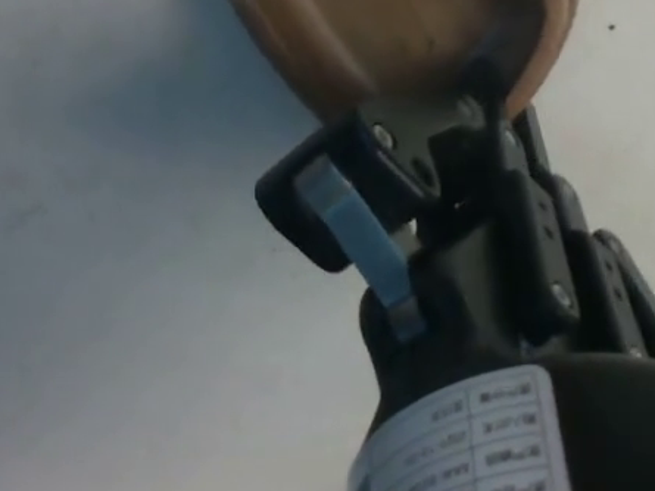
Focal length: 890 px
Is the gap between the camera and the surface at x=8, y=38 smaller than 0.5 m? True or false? true
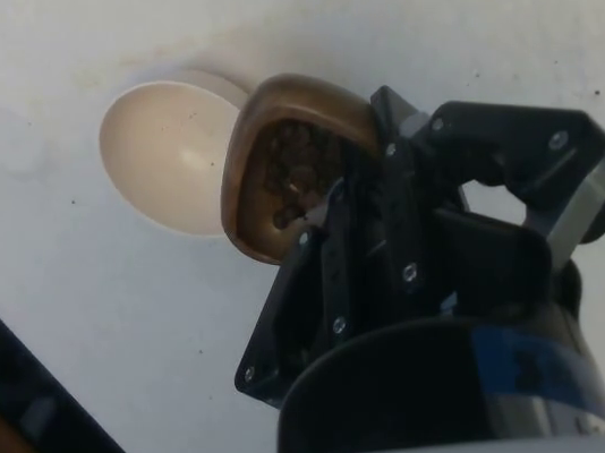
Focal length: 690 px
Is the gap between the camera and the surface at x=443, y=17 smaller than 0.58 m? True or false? true
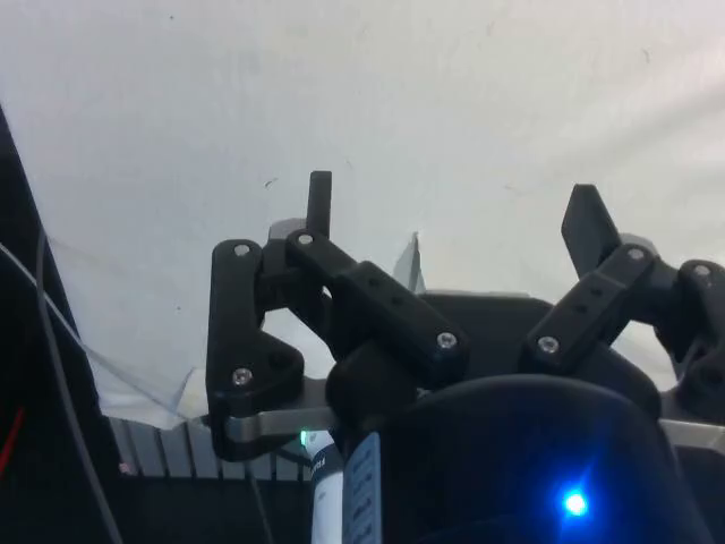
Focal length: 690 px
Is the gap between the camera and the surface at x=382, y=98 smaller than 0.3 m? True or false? false
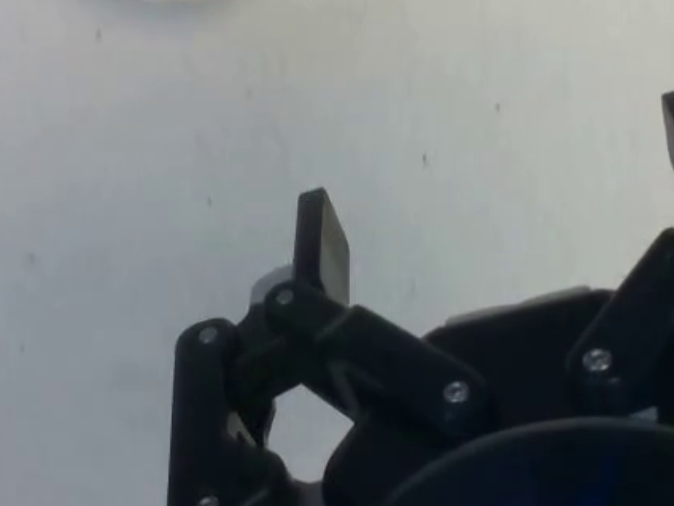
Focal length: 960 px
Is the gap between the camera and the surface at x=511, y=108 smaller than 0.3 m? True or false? false
